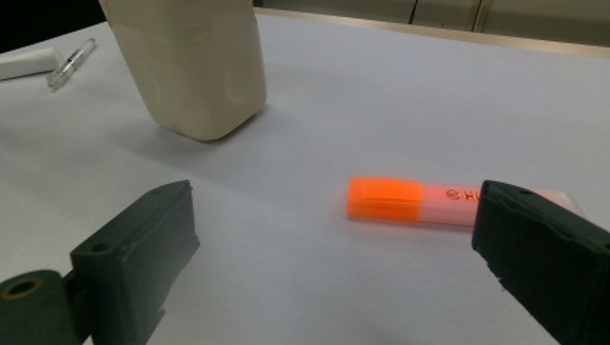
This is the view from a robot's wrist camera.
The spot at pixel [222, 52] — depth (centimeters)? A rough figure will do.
Roughly 20 centimeters.
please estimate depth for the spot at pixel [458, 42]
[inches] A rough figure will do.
Roughly 14 inches.
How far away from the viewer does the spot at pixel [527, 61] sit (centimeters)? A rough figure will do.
Roughly 32 centimeters.
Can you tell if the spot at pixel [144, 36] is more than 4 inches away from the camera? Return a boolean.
True
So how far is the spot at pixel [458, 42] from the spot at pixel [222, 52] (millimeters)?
Roughly 294 millimeters.
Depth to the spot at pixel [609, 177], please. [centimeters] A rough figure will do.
Roughly 19 centimeters.
